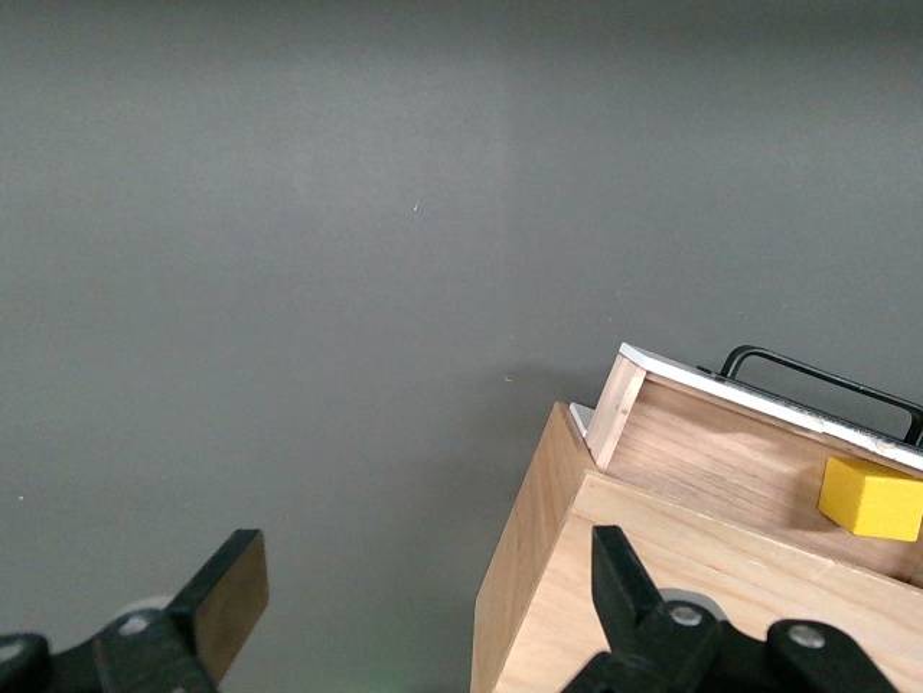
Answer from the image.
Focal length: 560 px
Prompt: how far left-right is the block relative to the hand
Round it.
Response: Right by 30 cm.

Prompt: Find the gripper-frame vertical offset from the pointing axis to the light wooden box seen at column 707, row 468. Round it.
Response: Down by 6 cm.

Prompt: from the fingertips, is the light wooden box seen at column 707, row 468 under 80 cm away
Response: Yep.

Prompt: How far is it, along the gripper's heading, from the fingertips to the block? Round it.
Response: 23 cm.

